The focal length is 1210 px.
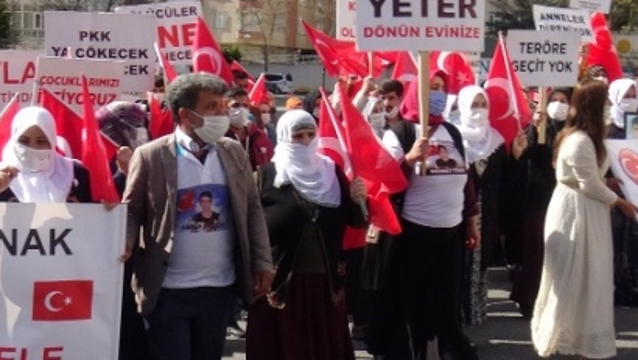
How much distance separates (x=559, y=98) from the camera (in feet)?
37.2

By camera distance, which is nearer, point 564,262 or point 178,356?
point 178,356

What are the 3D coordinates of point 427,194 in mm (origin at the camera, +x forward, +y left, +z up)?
(7596, -671, -89)

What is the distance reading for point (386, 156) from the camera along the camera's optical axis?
23.9 ft

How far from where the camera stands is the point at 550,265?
7.95 meters

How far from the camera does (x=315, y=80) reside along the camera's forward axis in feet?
225

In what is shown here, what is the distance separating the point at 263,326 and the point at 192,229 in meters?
0.87

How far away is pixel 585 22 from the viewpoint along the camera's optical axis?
1465 cm

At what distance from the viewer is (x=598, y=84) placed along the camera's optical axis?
777 cm

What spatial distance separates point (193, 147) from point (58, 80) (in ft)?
7.34

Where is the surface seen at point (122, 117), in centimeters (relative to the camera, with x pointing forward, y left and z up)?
(794, 130, 41)

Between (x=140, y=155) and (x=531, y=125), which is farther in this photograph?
(x=531, y=125)

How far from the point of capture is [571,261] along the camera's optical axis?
7.83 metres

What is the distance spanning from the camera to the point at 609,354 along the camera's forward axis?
7.85 metres

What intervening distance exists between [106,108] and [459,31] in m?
2.39

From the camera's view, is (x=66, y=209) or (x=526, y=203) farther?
(x=526, y=203)

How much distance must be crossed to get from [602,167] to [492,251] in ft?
7.11

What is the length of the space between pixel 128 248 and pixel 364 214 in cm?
170

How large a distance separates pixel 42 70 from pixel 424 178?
250 centimetres

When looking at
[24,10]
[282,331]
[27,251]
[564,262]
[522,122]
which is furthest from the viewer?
[24,10]

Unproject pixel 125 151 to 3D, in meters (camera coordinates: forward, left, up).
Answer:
(6.89, 1.11, 0.16)

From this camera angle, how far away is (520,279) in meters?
9.53

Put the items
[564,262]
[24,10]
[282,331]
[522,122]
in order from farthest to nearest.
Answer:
[24,10] → [522,122] → [564,262] → [282,331]
